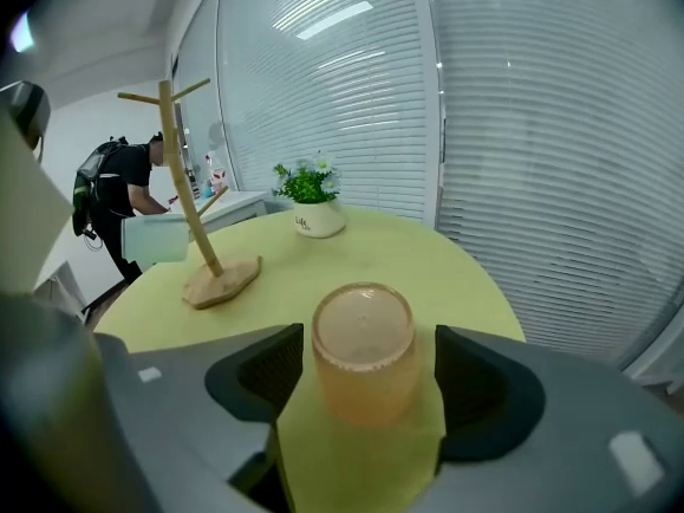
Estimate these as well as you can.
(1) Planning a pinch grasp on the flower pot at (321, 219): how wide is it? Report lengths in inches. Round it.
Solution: To fit around the flower pot at (321, 219), the fingers should spread 3 in.
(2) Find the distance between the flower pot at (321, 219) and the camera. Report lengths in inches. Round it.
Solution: The flower pot at (321, 219) sits 15 in from the camera.
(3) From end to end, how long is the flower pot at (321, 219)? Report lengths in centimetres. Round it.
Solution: The true length of the flower pot at (321, 219), not its pixel size, is 12 cm.
